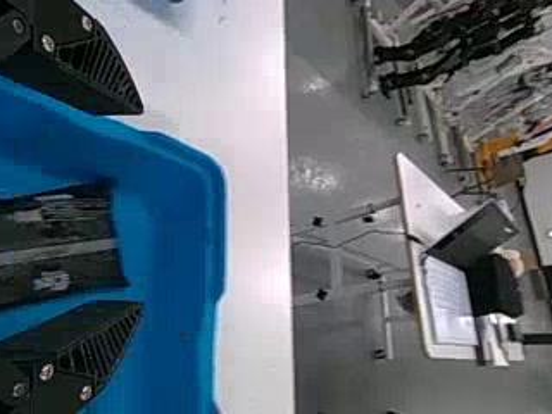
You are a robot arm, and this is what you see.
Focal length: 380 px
> Report the depth value at the surface at [445, 199]. Give it in feet.
The camera sees the surface at [445, 199] at a depth of 4.7 feet.
> What distance separates the black packet seen at [50, 250] from the surface at [480, 275] (feet)?
The vector from the black packet seen at [50, 250] to the surface at [480, 275] has a length of 4.4 feet.
> Estimate, in the real 3D scene, the distance from the surface at [337, 114] to the surface at [433, 149]. Give it in feet.
The vector from the surface at [337, 114] to the surface at [433, 149] has a length of 6.9 feet.
> I need to know: is the black packet seen at [50, 250] over 0.35 feet from the camera?
Yep
